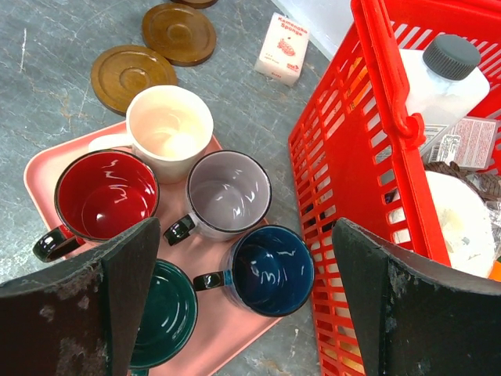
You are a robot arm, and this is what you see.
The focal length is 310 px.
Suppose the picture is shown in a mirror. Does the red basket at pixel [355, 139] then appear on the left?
yes

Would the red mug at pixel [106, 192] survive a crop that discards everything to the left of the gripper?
no

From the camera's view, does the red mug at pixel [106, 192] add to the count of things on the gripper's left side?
yes

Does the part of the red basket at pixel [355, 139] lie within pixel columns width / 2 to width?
yes

